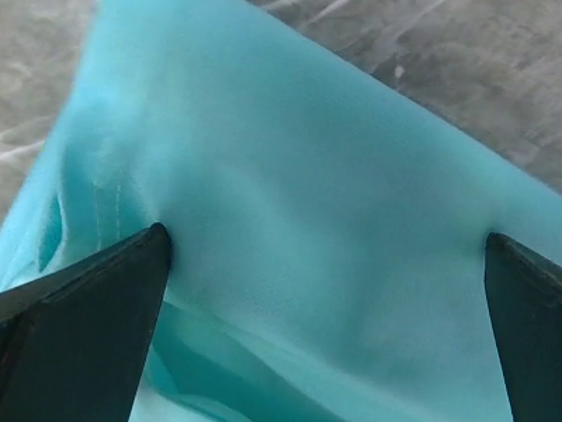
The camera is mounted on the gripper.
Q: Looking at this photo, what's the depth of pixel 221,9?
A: 131 mm.
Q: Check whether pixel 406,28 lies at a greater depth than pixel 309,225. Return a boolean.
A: False
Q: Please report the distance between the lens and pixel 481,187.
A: 149 mm.
